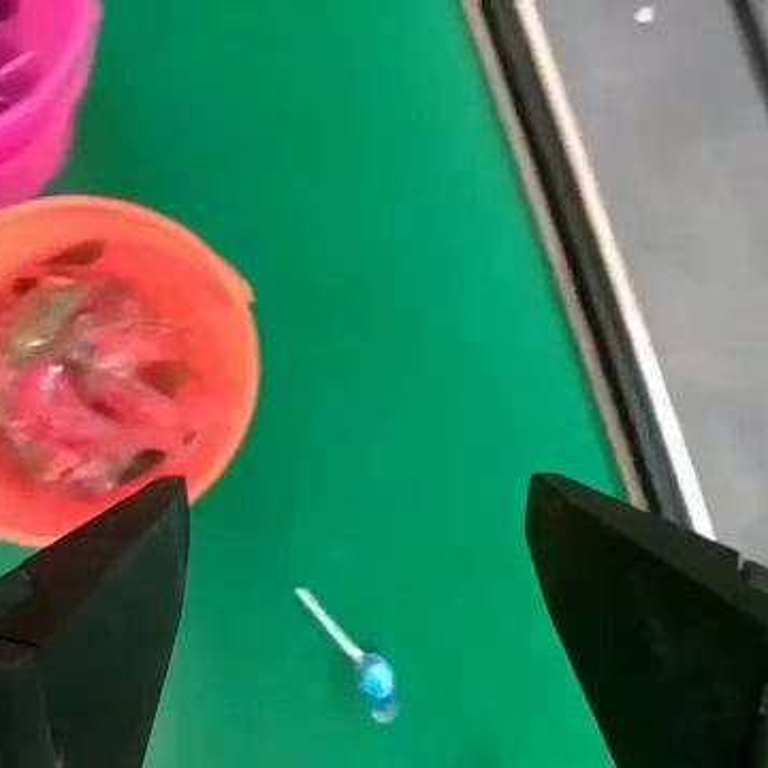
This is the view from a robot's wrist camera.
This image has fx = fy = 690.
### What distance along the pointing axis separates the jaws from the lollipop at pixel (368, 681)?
about 0.219 m

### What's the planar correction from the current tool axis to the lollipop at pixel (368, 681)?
right: 0.027 m / down: 0.246 m

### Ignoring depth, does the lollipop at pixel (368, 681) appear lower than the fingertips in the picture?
yes

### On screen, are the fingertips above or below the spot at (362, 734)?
above

